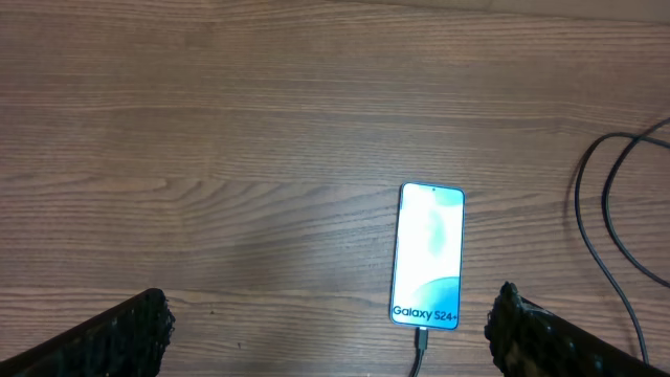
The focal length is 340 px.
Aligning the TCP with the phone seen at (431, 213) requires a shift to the right.
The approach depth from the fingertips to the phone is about 27.0 cm.
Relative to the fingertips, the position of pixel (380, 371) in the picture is lower.
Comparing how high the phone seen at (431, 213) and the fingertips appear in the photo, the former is higher.
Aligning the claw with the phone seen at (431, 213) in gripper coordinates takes 11.1 cm to the right and 12.6 cm down.
